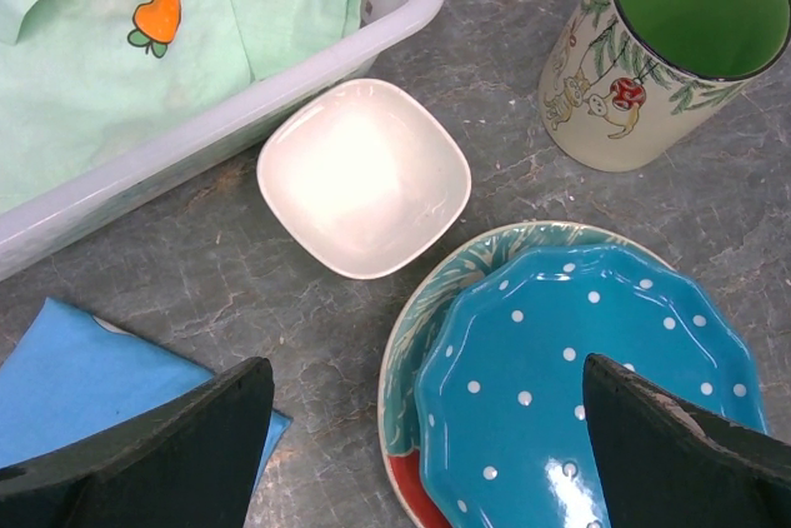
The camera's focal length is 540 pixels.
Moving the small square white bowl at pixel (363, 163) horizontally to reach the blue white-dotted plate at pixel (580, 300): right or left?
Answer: Right.
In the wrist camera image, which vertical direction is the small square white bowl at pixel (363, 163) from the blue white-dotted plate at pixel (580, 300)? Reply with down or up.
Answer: Up.
